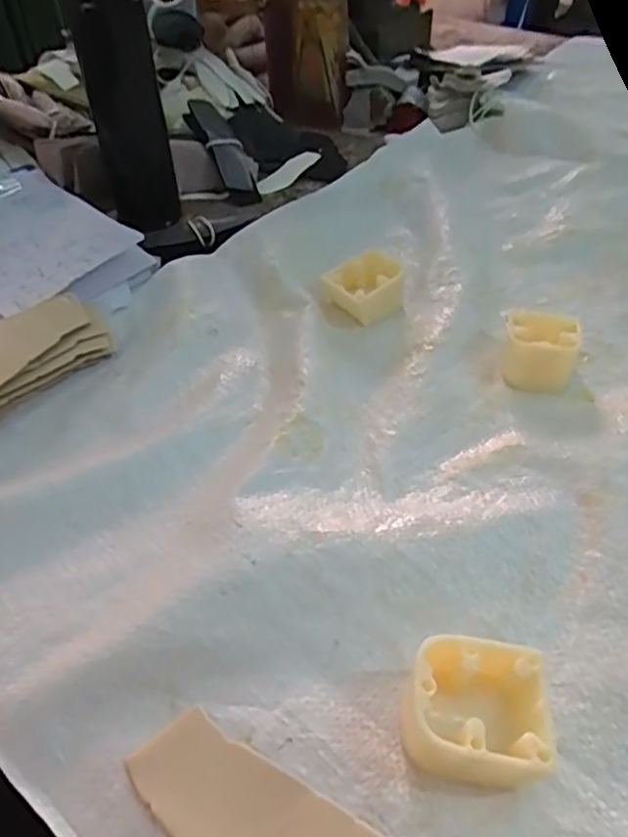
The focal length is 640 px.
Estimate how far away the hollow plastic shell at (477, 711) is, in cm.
27.0
